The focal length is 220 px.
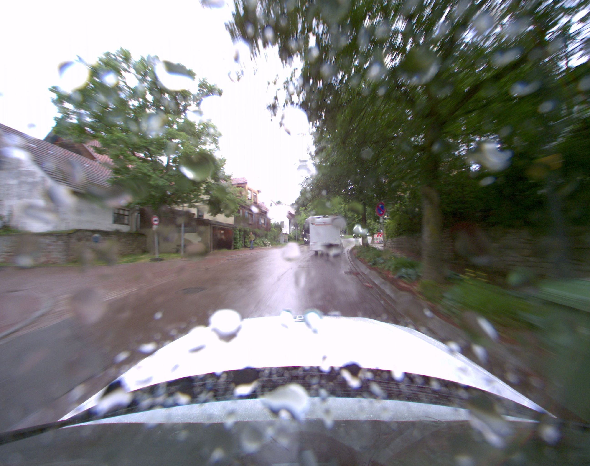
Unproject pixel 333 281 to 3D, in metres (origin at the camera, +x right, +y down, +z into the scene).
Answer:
(2.38, 3.38, 15.10)

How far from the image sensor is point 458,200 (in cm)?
1168

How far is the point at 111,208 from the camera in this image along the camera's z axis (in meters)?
18.2

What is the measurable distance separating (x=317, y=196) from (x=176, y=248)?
13.6m

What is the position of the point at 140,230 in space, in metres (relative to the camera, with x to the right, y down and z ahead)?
(-15.11, -0.13, 21.00)

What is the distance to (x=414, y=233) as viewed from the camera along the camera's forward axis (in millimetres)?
14333

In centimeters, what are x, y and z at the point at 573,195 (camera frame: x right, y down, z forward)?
(606, -79, 487)

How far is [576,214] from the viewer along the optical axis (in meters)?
5.18

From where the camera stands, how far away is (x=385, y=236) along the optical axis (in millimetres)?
21141

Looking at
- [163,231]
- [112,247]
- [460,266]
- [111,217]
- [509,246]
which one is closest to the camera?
[509,246]

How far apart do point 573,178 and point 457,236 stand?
14.7 feet

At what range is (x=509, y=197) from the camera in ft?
25.7

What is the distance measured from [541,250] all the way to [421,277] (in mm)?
3395

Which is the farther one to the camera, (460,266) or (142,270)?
(142,270)

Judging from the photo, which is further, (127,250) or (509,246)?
(127,250)

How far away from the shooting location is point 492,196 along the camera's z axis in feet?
21.5

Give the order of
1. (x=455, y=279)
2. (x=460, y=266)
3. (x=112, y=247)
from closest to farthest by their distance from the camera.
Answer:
(x=455, y=279) < (x=460, y=266) < (x=112, y=247)

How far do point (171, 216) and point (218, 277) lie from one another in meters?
15.6

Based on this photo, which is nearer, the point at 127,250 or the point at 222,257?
the point at 222,257

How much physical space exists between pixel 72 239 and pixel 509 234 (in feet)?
72.5

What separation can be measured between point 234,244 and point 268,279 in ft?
57.1

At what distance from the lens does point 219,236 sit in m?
21.3

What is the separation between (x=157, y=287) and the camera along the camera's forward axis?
21.9 feet
